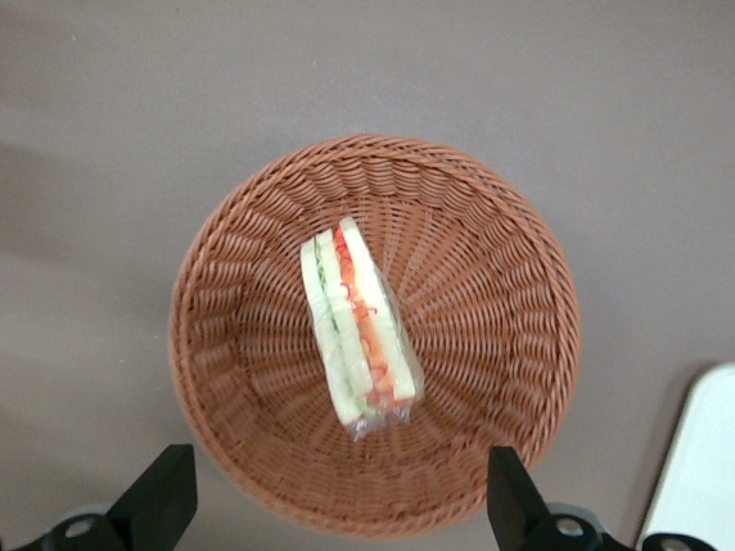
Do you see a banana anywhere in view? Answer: No, there is no banana in view.
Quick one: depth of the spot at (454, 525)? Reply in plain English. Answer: Estimated at 418mm.
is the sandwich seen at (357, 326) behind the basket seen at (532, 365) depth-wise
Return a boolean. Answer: False
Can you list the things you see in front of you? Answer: I see a wrapped sandwich, a round woven basket, a white object with a rounded corner, a grey surface and my black gripper fingers.
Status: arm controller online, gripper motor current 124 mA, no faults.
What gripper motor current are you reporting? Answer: My gripper motor current is 124 mA.
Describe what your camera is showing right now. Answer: I'm looking down at a round brown wicker basket holding a wrapped sandwich on a grey surface, with my gripper fingers at the bottom edge and part of a white object at the lower right.
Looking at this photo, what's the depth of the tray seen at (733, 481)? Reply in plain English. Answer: Its depth is about 407mm.
